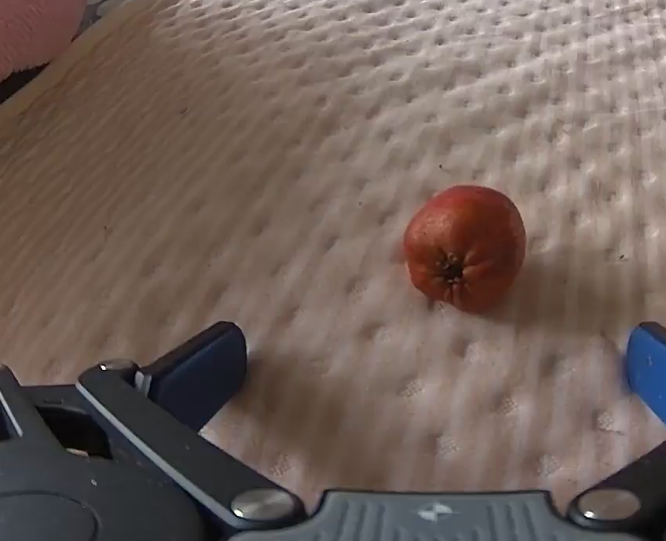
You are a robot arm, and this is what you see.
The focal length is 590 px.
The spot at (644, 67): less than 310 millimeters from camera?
yep

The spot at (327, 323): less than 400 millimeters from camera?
yep

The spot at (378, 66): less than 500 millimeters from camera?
yep

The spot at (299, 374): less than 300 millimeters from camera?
yep

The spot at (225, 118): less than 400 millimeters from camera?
yep

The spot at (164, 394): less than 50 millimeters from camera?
nope

